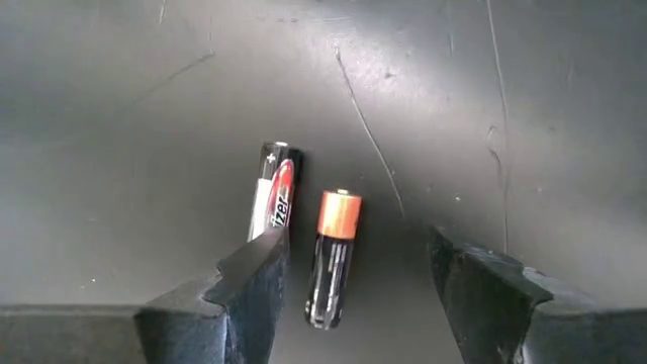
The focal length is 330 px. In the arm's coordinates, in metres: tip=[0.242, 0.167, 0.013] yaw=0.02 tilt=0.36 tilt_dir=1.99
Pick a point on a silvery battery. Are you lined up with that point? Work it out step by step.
Silvery battery: at (279, 156)
Going straight down, the gripper lands at: (357, 232)
Error right in the picture: about -0.029 m
Error up in the picture: about 0.029 m
Picture right, in the arm's axes = (cos(yaw), sin(yaw)) = (cos(0.02), sin(0.02)) = (1.000, 0.020)
Picture up, in the arm's axes = (-sin(yaw), cos(yaw)) = (-0.020, 1.000)
Move = error right * picture right + error up * picture up = -0.029 * (1.000, 0.020) + 0.029 * (-0.020, 1.000) = (-0.030, 0.028) m
Goal = tip + move = (0.242, 0.167) + (-0.030, 0.028) = (0.212, 0.195) m
Distance to move = sqrt((-0.030)^2 + 0.028^2) = 0.041 m
Lined up (within 0.02 m)? 0.041 >= 0.02, so no
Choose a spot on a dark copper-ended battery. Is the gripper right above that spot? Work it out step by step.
Dark copper-ended battery: at (340, 203)
Going straight down, the gripper lands at: (357, 232)
Error right in the picture: about -0.007 m
Error up in the picture: about 0.011 m
Picture right, in the arm's axes = (cos(yaw), sin(yaw)) = (cos(0.02), sin(0.02)) = (1.000, 0.020)
Picture up, in the arm's axes = (-sin(yaw), cos(yaw)) = (-0.020, 1.000)
Move = error right * picture right + error up * picture up = -0.007 * (1.000, 0.020) + 0.011 * (-0.020, 1.000) = (-0.007, 0.011) m
Goal = tip + move = (0.242, 0.167) + (-0.007, 0.011) = (0.235, 0.178) m
Distance to move = sqrt((-0.007)^2 + 0.011^2) = 0.013 m
Lined up (within 0.02 m)? 0.013 < 0.02, so yes
